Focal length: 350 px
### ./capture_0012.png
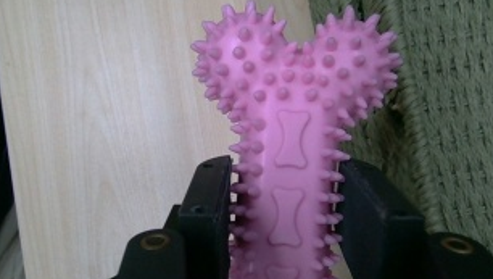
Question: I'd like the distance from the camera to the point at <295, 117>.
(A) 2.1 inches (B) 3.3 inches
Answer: B

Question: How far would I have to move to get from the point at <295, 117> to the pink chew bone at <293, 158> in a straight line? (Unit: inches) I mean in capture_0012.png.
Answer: 0.4 inches

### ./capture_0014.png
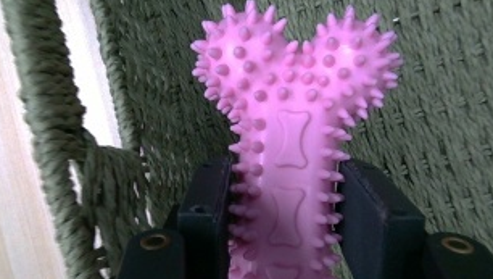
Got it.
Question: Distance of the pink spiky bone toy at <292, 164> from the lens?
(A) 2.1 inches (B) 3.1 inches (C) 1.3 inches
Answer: B

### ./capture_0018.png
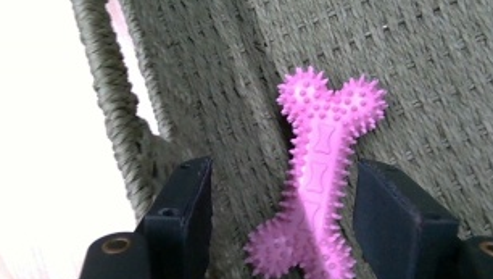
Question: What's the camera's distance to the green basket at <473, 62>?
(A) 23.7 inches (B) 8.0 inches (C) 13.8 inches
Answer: B

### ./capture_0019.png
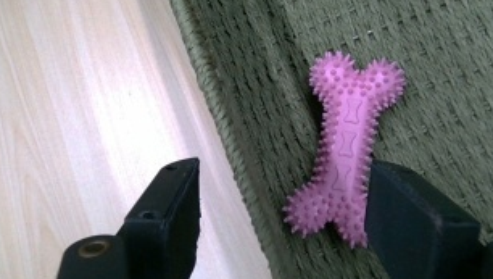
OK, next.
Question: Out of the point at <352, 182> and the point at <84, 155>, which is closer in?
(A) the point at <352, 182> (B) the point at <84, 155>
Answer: A

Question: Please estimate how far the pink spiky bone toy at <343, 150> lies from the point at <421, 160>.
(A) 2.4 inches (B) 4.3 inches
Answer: A

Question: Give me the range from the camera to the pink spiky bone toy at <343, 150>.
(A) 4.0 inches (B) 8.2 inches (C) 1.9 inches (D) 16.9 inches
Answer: B

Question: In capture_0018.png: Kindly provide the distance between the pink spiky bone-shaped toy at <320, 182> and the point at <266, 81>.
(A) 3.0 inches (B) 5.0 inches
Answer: A

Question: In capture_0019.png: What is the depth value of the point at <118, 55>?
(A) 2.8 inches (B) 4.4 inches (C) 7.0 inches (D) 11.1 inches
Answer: D

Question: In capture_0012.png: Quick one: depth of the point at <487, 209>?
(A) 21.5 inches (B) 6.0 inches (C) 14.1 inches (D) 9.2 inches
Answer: D

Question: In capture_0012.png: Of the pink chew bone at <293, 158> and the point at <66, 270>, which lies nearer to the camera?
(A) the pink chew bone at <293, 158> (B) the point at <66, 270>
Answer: A

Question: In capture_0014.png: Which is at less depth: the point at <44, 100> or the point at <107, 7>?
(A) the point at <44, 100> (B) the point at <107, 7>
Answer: A

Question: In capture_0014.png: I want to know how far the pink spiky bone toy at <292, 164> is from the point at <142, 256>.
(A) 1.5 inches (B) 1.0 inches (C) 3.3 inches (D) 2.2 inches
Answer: A

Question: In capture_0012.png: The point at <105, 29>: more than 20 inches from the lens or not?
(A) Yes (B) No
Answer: B

